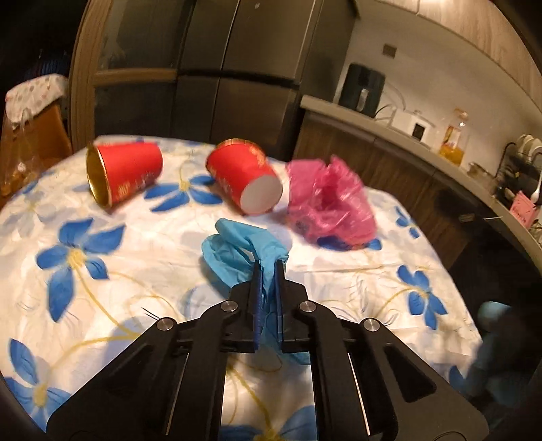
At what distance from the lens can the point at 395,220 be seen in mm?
355

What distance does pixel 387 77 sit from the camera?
0.92 m

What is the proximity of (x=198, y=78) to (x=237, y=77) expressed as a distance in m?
0.25

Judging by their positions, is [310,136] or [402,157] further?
[310,136]

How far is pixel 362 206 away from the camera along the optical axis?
204 mm

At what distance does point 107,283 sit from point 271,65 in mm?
833

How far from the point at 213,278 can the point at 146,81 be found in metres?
1.16

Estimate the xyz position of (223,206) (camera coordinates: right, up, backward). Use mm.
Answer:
(-51, 10, -227)

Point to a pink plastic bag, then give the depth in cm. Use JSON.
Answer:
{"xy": [329, 200], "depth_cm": 21.7}

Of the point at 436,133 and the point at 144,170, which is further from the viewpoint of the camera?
the point at 436,133

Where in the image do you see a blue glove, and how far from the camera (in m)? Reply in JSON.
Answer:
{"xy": [237, 250], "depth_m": 0.143}

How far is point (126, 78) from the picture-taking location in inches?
25.94

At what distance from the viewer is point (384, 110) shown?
0.96 m

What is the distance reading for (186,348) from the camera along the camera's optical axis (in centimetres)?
6.3

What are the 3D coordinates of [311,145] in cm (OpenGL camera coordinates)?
(18.4, 30.8, -85.0)

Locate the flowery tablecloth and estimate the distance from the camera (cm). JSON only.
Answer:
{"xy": [101, 271], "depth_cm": 11.6}

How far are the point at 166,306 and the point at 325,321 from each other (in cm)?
10.6

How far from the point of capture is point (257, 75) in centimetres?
68.8

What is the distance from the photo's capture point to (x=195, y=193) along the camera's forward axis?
23.7 cm
